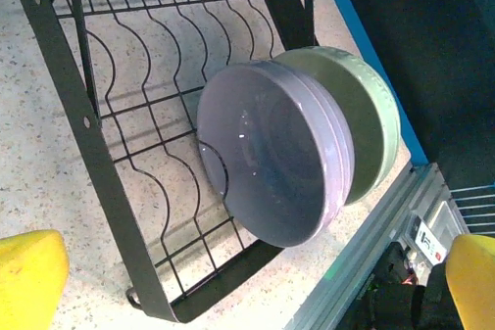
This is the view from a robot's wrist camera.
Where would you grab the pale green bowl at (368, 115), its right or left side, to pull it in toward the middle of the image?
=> left
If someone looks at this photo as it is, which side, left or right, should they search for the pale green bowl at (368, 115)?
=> right
